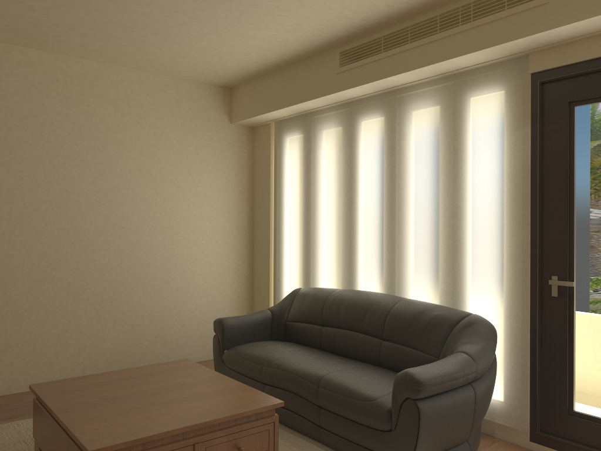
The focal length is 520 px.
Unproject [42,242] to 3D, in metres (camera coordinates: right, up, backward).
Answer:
(-2.29, -0.15, -4.63)

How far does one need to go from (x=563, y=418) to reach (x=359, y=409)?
131 centimetres

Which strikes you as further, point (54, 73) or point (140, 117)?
point (140, 117)

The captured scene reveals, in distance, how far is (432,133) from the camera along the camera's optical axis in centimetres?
402

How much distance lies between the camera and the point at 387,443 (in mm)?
2989

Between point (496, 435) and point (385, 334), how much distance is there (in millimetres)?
1002

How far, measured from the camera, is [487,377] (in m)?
3.28

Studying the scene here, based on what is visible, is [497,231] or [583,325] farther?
[497,231]

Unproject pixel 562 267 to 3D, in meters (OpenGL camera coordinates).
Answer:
(1.65, -0.26, -3.28)

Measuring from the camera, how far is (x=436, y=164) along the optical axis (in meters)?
3.99

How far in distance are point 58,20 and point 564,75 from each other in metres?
3.61

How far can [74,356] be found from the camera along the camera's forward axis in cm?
480

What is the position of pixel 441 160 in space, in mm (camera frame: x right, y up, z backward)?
(1071, 496, -3948)

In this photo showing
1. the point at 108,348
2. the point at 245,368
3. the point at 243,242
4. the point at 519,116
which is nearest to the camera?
the point at 519,116

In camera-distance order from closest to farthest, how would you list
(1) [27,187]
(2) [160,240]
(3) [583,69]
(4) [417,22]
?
(3) [583,69] < (4) [417,22] < (1) [27,187] < (2) [160,240]

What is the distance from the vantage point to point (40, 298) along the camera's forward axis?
462 cm

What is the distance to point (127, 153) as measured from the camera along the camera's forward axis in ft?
16.8

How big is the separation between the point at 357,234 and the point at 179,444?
2596 mm

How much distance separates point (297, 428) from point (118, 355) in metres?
2.24

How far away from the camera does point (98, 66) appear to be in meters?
4.93

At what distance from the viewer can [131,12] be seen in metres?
3.79

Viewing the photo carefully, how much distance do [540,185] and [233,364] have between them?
2.69m

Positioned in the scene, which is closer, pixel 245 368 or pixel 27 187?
pixel 245 368
